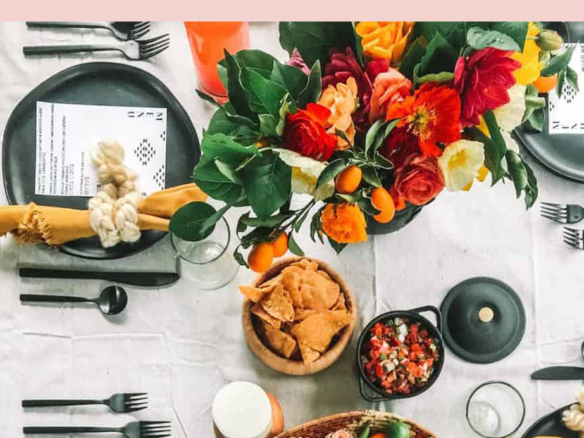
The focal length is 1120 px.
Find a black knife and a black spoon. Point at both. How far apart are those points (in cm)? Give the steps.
Black knife: at (102, 275), depth ~ 159.2 cm
Black spoon: at (102, 302), depth ~ 158.4 cm
Gap in the image plane ~ 3.8 cm
Depth gap = 159.2 - 158.4 = 0.8 cm
Straight-line distance = sqrt(gap in the image plane**2 + depth gap**2) = sqrt(3.8**2 + 0.8**2) = 3.9 cm
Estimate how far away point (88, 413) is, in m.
1.58
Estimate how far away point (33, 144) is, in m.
1.58
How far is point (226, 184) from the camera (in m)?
1.18
